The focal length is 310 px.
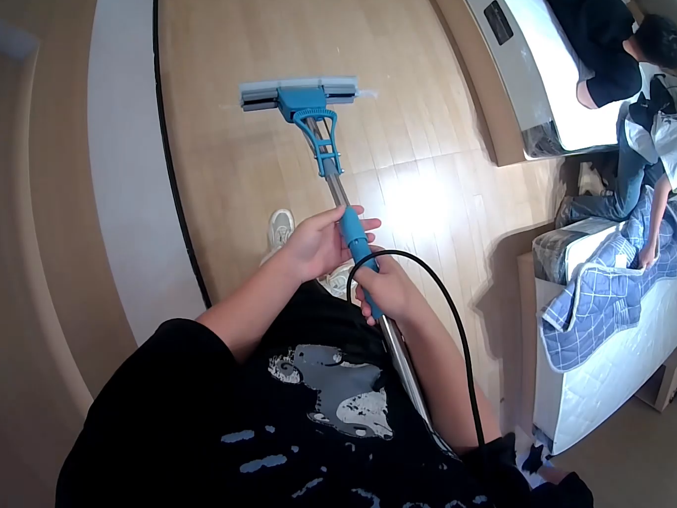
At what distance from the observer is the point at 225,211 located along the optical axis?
1342 millimetres

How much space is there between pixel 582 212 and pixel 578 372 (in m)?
0.884

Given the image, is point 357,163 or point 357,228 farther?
point 357,163

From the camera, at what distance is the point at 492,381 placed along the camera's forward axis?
160.7 cm

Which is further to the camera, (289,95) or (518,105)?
(518,105)

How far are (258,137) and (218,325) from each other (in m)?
1.150

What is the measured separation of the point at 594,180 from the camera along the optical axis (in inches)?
59.58

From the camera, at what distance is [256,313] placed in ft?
1.287

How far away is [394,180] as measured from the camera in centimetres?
138.6

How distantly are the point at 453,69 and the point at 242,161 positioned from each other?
47.31 inches

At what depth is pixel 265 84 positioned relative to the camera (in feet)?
2.041

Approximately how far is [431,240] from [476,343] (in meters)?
0.679

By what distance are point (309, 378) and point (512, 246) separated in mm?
1537

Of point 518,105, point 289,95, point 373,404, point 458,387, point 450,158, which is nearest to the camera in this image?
point 373,404

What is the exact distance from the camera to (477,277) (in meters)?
1.468

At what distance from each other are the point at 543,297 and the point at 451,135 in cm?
89.7

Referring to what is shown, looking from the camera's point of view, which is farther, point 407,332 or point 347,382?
point 407,332

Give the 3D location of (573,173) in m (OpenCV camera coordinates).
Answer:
(1.484, -0.522, 1.458)

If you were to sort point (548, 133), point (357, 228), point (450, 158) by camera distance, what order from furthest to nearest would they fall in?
point (450, 158), point (548, 133), point (357, 228)

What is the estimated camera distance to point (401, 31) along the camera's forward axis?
1279 millimetres

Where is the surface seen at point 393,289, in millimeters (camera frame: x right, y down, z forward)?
(65, 42, 357)

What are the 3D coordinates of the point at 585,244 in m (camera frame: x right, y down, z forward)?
(1.010, -0.046, 0.943)

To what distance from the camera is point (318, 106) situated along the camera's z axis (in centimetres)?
60.1
